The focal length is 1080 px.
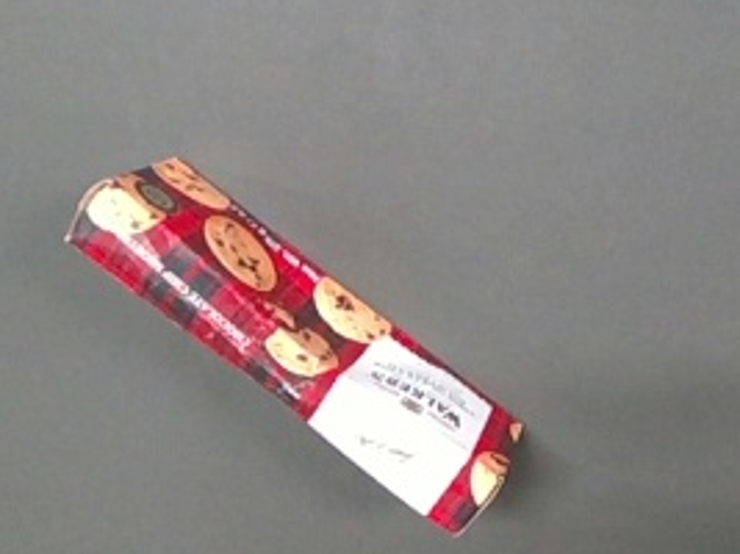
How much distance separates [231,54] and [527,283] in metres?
0.189

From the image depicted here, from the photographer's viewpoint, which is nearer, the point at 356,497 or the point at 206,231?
the point at 206,231

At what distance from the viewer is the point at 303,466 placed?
586 mm

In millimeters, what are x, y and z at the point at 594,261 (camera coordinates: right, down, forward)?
(117, -8, 551)

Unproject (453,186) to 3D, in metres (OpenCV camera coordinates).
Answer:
(0.044, -0.046, 0.553)

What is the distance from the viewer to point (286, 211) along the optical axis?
56.5cm

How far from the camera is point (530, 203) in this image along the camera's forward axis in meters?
0.550

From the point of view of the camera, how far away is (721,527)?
56.9cm

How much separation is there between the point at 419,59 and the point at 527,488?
0.779ft

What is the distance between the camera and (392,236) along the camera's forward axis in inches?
22.08

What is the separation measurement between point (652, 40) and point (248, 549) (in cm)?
34.6

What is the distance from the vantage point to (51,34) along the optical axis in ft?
1.838

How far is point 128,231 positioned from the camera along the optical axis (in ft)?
1.690

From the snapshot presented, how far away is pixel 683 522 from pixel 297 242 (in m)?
0.258

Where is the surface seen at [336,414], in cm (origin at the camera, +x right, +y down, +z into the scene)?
(-1.5, 6.7, 52.1)

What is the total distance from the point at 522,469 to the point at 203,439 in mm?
175

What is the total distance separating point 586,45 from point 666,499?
24.6 cm

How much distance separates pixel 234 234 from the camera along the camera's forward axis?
1.760 feet

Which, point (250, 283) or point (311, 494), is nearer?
point (250, 283)

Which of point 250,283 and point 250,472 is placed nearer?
point 250,283

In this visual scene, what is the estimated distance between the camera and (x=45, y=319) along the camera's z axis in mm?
585
